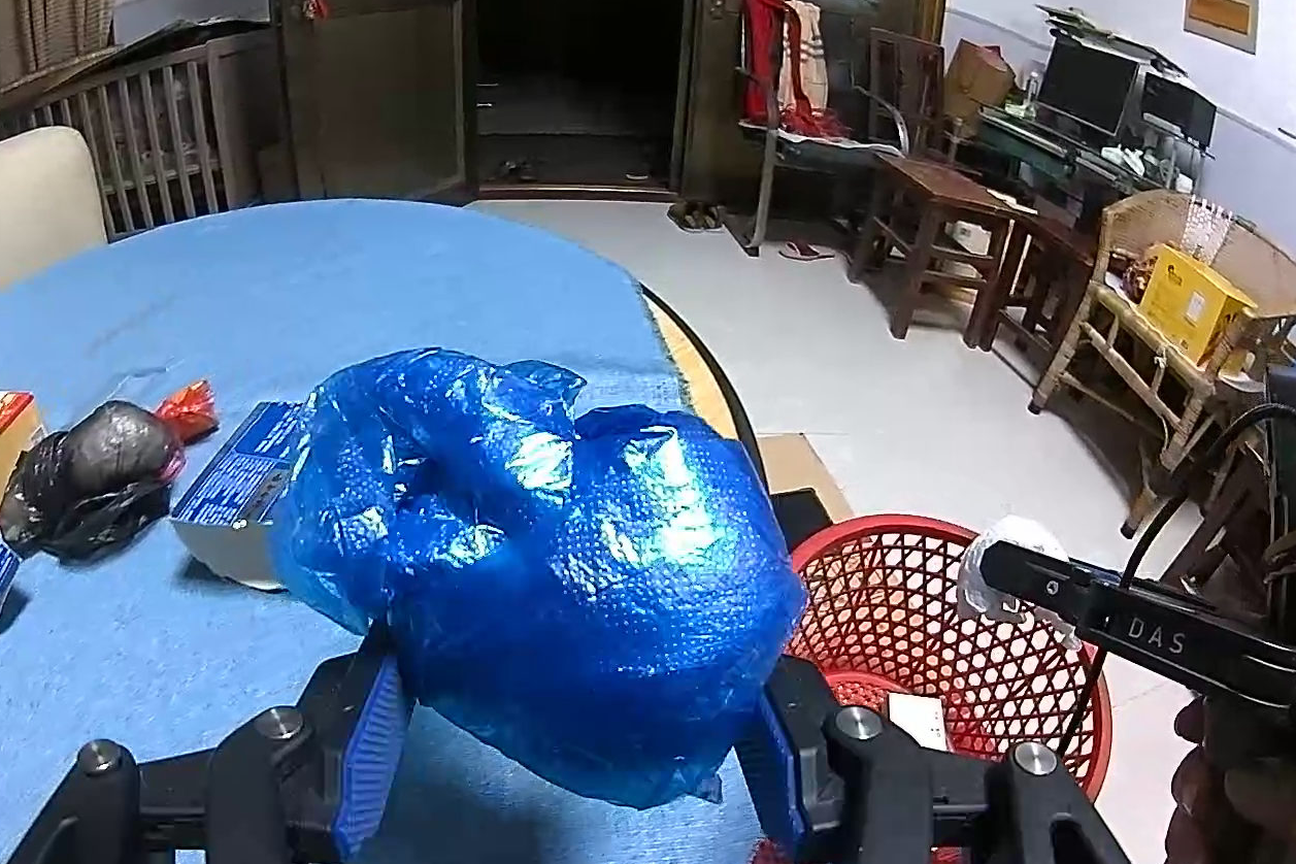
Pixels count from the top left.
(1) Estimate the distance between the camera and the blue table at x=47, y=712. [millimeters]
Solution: Somewhere near 189 mm.
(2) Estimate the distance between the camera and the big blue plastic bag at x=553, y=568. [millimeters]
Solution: Somewhere near 85 mm.
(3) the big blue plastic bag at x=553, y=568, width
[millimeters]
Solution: roughly 57 mm
